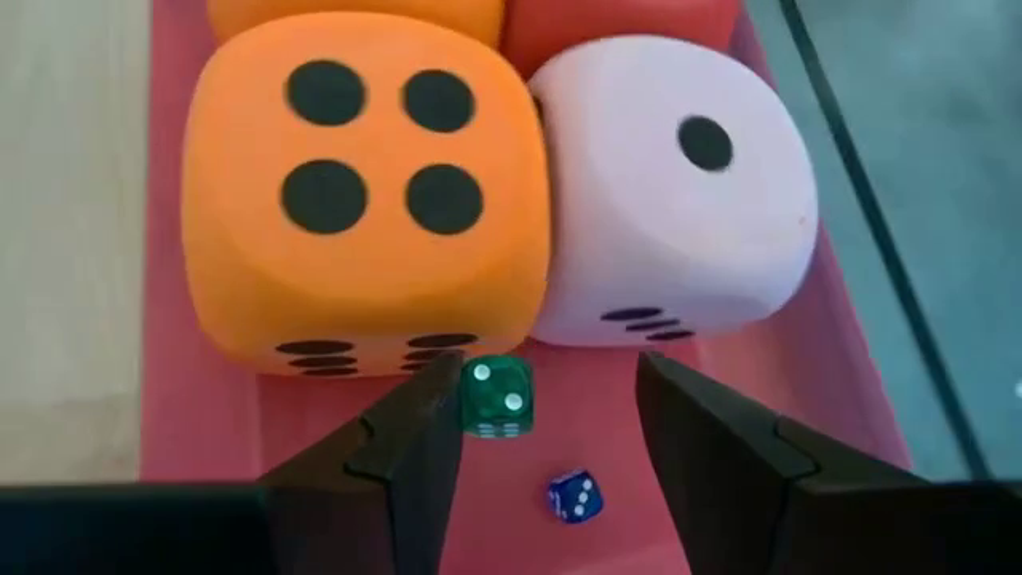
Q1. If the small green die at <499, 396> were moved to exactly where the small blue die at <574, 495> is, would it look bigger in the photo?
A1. No.

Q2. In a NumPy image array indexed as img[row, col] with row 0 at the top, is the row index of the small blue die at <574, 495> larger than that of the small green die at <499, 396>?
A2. Yes.

